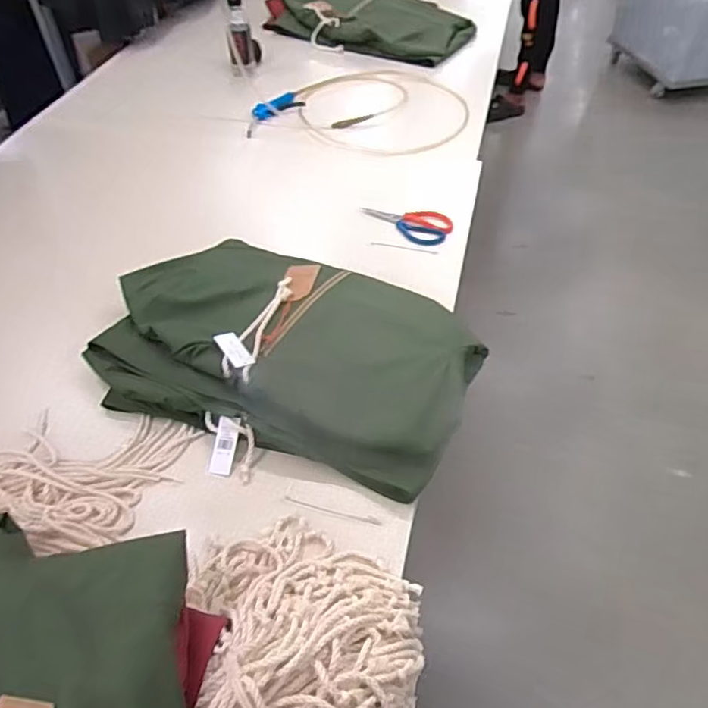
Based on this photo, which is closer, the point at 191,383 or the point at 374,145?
the point at 191,383

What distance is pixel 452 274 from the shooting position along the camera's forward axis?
3.478 ft

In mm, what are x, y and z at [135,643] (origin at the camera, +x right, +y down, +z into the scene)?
(-203, 268, 495)

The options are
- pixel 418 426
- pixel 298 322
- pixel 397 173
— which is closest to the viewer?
pixel 418 426

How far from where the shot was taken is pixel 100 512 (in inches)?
28.19

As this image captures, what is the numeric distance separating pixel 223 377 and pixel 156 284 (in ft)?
0.744

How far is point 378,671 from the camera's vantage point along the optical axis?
554 millimetres

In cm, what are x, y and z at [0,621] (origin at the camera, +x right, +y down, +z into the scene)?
(-34.9, 26.4, 52.3)

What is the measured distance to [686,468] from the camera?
1.620 meters

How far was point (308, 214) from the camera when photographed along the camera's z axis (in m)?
1.372

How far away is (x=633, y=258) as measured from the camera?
2456mm

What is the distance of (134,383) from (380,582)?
0.464 meters

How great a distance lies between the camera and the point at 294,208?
1401mm

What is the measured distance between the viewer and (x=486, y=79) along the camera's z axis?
5.422 feet

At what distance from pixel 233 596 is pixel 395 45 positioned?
158.2 centimetres

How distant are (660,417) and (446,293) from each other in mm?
1047

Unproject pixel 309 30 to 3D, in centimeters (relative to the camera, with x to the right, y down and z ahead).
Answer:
(-14.0, -98.9, 180.0)

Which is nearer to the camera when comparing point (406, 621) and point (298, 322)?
point (406, 621)

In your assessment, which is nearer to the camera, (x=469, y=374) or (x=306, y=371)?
(x=306, y=371)

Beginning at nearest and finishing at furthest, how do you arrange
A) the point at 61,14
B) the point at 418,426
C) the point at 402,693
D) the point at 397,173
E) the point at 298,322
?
the point at 402,693 → the point at 418,426 → the point at 298,322 → the point at 397,173 → the point at 61,14

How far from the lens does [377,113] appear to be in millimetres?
1492

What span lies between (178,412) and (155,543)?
11.46 inches

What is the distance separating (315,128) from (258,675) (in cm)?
127.2
